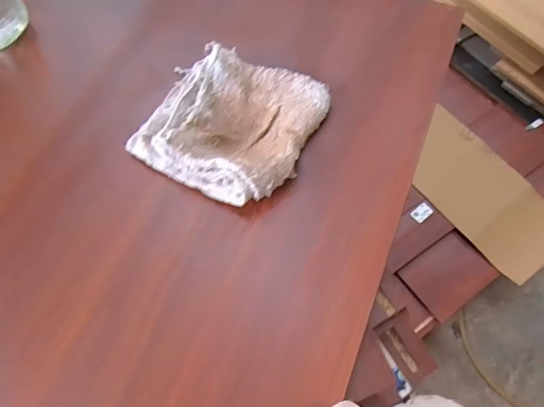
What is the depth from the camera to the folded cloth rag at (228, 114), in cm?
42.2
